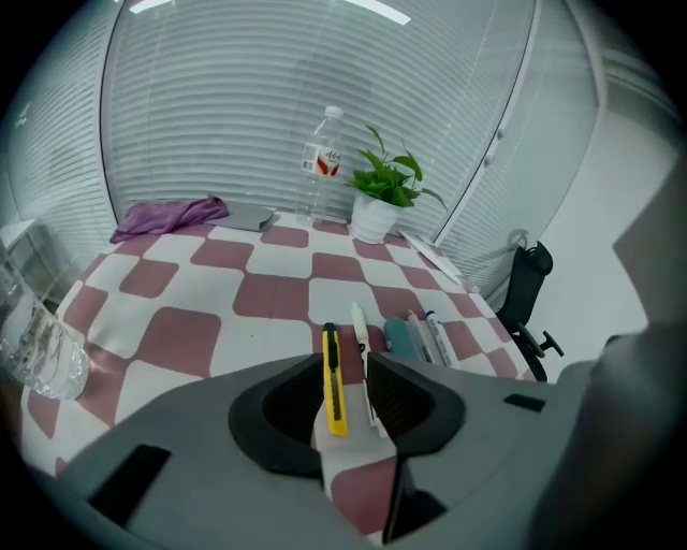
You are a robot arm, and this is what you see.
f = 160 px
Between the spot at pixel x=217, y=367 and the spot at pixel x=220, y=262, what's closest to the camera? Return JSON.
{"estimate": "spot at pixel x=217, y=367"}
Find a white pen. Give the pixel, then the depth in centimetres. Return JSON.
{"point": [360, 337], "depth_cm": 17}
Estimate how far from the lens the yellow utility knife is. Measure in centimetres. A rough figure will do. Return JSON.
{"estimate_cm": 13}
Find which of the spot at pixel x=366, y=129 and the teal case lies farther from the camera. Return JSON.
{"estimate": "spot at pixel x=366, y=129"}
